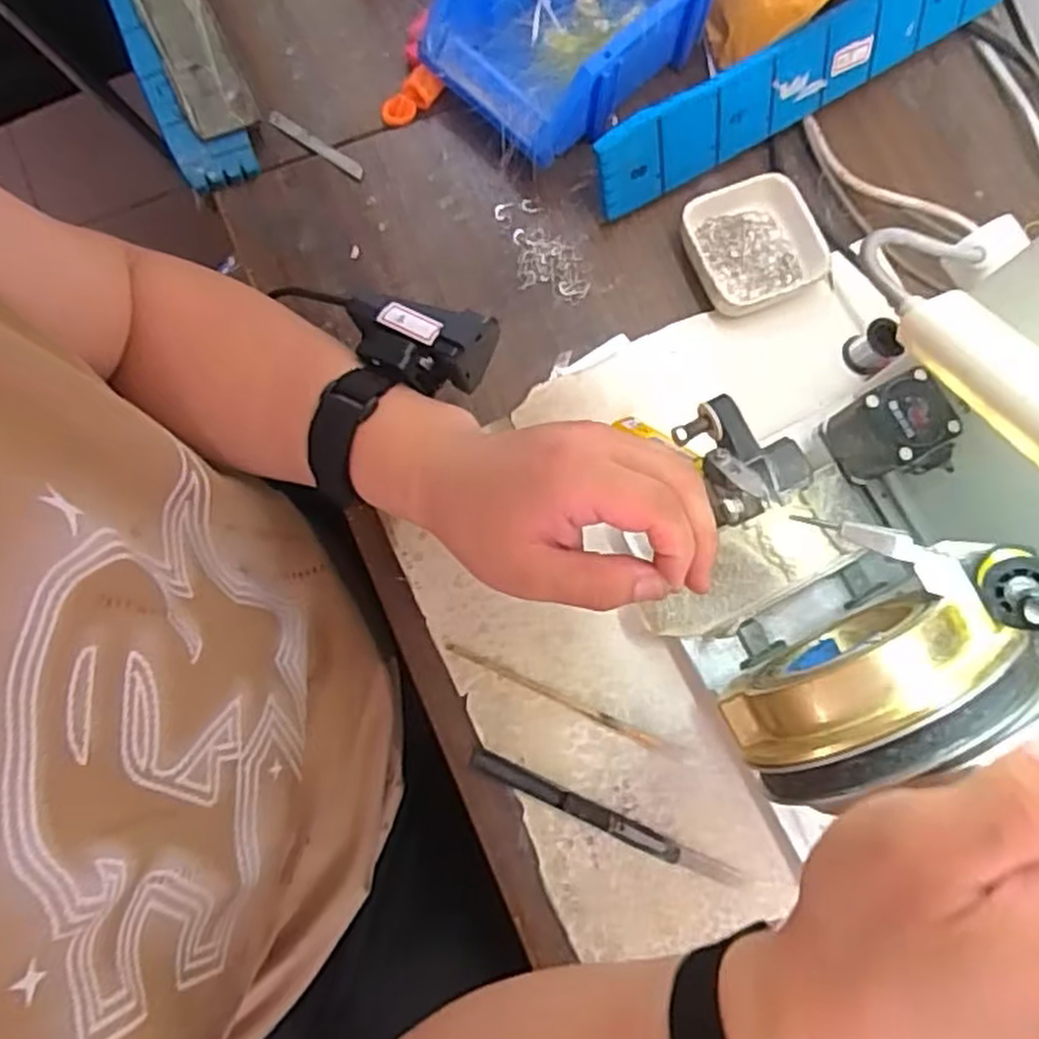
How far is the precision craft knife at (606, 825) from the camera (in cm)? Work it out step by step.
Edge pixels: (472, 755), (737, 884)
True size across the line of sight ≈ 16.8 cm
Size in the image = √((737 - 472)² + (884 - 755)²) = 295 px
Focal length ≈ 790 px
Distance from the camera = focal length × true size / size in the image = 790 × 16.8 / 295 = 45.0 cm
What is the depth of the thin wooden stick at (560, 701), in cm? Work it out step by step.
Edge pixels: (445, 644), (665, 749)
True size across the line of sight ≈ 14.3 cm
Size in the image = √((665 - 445)² + (749 - 644)²) = 244 px
Distance from the camera = focal length × true size / size in the image = 790 × 14.3 / 244 = 46.3 cm
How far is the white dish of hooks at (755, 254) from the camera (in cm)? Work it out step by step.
Edge pixels: (694, 270), (812, 215)
True size across the line of sight ≈ 8.8 cm
Size in the image = √((812 - 694)² + (270 - 215)²) = 130 px
Distance from the camera = focal length × true size / size in the image = 790 × 8.8 / 130 = 53.5 cm
